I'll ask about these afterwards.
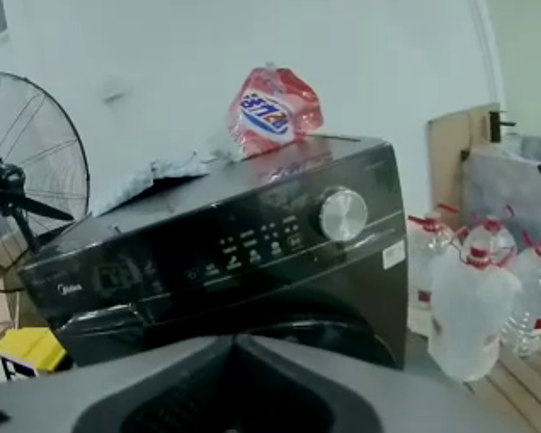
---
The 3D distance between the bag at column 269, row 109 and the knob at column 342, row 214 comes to 33.7 cm.
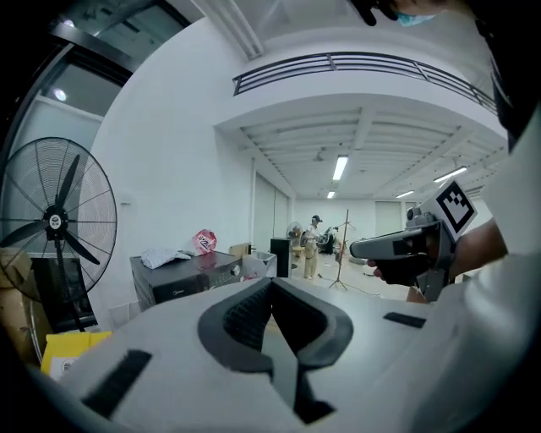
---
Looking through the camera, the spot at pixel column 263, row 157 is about 278.6 cm away.
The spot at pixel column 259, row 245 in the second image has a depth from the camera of 316.9 cm.
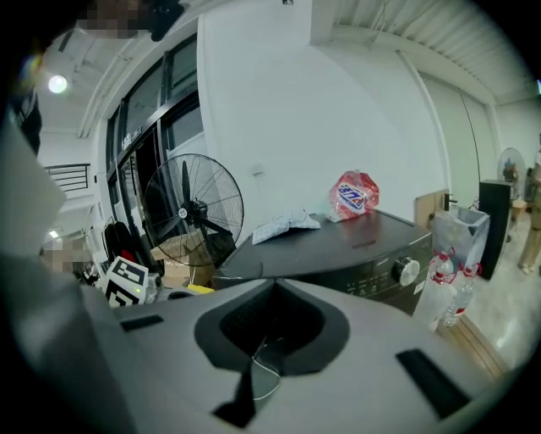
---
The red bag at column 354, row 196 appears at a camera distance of 45.4 cm.
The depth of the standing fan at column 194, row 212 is 78.4 cm.
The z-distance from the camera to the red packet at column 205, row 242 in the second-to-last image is 90.0 cm.
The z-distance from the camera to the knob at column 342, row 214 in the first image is 31.0 cm.
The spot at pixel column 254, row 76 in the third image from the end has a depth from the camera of 54.5 cm.
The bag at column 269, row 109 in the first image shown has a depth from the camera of 54.0 cm.
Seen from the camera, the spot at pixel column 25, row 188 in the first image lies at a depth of 72.1 cm.
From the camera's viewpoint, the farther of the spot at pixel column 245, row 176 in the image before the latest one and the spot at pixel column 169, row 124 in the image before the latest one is the spot at pixel column 245, row 176 in the image before the latest one.
